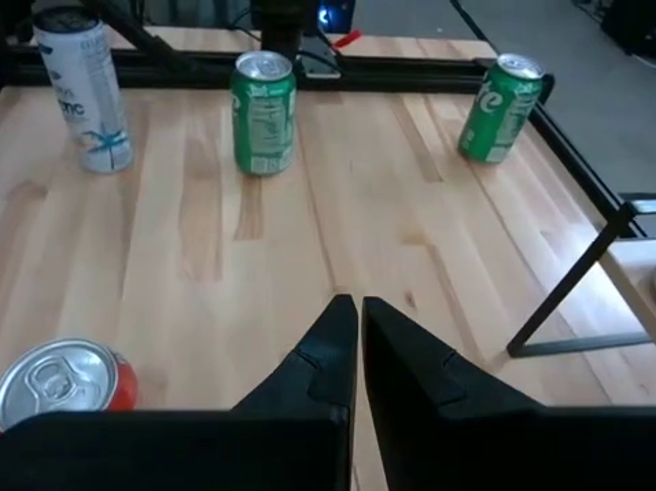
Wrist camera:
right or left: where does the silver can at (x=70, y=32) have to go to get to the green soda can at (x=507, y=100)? Right.
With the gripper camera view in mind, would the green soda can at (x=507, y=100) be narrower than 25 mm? No.
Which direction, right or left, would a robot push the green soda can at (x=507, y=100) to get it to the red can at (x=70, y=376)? Left.
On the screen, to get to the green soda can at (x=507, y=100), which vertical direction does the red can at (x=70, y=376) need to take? Up.
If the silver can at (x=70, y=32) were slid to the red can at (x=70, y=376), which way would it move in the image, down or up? Down.
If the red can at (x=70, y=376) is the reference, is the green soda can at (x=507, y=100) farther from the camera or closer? Farther.
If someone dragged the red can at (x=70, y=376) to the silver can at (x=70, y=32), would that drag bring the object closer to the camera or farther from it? Farther.
